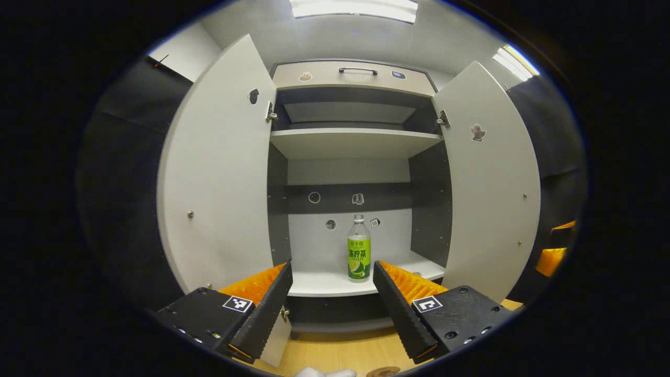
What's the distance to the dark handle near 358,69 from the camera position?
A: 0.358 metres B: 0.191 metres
A
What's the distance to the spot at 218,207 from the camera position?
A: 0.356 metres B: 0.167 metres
B
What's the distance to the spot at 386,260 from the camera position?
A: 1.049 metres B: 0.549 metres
B
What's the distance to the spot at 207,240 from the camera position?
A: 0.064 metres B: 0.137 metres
B
